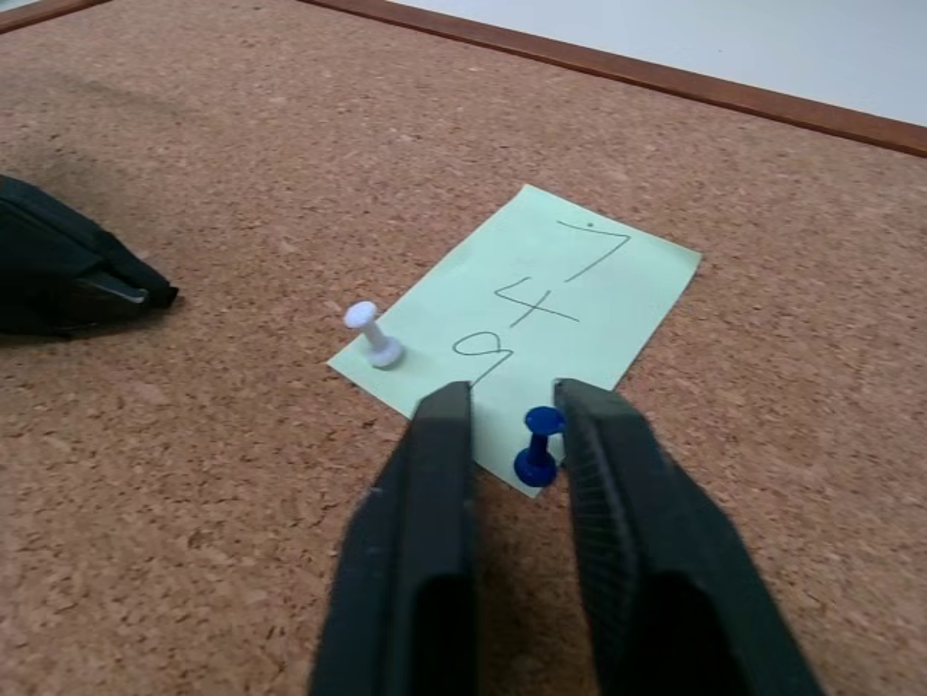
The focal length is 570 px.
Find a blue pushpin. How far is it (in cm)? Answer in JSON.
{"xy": [539, 442], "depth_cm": 9.6}
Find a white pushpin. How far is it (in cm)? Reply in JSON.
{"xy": [374, 334], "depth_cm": 11.3}
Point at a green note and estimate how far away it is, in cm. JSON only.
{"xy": [543, 321], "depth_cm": 12.5}
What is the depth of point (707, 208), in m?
0.154
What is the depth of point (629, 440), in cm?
7.8
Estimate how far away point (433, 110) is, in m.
0.191
